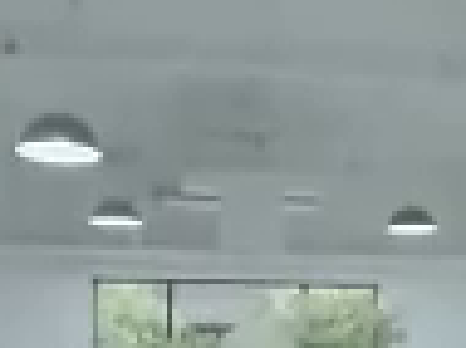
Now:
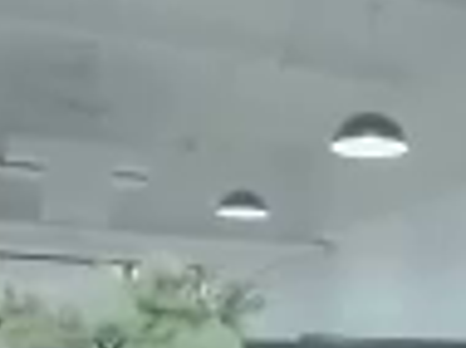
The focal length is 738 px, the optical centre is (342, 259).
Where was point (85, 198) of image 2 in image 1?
[259, 225]
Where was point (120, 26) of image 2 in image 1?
[280, 59]
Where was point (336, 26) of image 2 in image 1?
out of view
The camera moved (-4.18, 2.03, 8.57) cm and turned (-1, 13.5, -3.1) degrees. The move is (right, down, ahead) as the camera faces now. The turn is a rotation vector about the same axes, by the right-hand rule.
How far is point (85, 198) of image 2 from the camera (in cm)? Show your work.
In image 1: (259, 225)
Lens distortion: too large to triangulate
Estimated depth ≈ 613.3 cm
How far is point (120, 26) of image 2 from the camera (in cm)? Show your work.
In image 1: (280, 59)
Lens distortion: too large to triangulate
Estimated depth ≈ 513.4 cm
